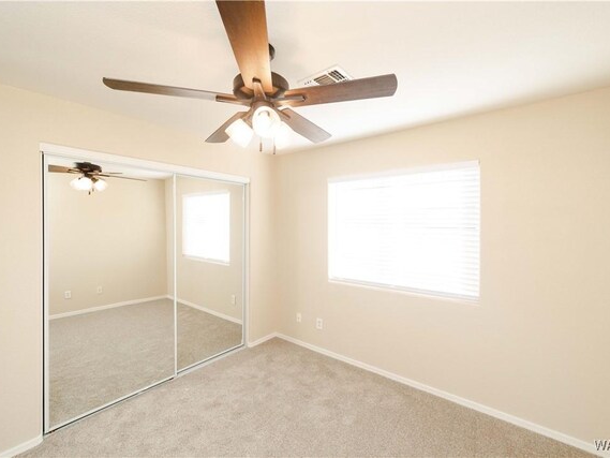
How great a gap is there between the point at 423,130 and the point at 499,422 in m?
2.49

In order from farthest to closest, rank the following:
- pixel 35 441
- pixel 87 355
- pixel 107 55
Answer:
pixel 87 355
pixel 35 441
pixel 107 55

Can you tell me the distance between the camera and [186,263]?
112 inches

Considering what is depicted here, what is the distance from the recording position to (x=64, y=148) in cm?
205

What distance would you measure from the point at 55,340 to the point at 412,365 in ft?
9.84

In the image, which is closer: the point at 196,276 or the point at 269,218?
the point at 196,276

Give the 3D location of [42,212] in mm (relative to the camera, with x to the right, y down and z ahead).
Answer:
(-1890, -117, 1969)

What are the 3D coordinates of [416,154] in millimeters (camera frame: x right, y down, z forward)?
(1060, -701, 2496)

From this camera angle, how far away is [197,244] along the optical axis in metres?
2.97

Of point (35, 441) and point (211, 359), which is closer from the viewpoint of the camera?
point (35, 441)

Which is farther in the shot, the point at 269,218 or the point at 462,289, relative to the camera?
the point at 269,218

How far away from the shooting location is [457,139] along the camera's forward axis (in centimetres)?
228

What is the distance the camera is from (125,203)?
252cm

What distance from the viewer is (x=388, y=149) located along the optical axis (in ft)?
8.80

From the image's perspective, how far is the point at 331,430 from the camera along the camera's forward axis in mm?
1983

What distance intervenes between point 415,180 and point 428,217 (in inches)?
14.6

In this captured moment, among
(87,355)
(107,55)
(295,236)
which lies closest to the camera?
(107,55)

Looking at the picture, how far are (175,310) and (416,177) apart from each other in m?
2.75

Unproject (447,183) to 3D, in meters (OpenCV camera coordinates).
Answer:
(1.29, -0.41, 2.36)

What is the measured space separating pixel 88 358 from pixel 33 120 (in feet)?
6.31

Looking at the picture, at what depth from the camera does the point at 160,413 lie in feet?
7.16

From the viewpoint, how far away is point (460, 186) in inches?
90.6

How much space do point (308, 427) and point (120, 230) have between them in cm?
237
